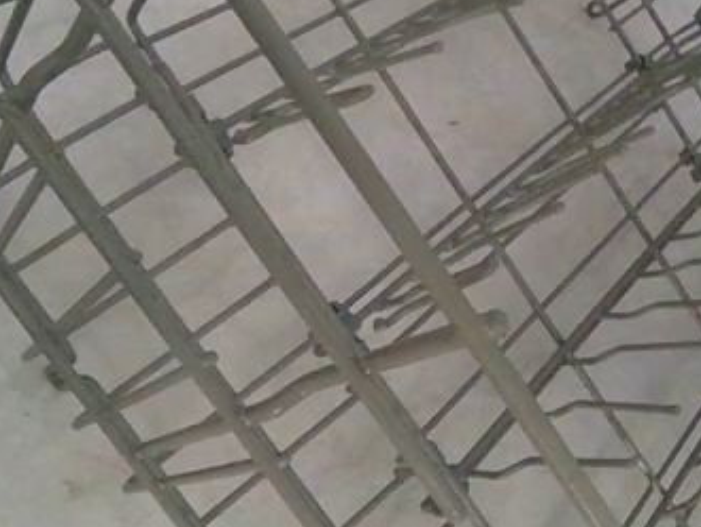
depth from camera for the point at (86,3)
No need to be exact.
16 cm.
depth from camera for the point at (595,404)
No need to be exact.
47 cm.
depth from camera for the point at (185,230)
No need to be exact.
38 cm.
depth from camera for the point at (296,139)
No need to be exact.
43 cm.
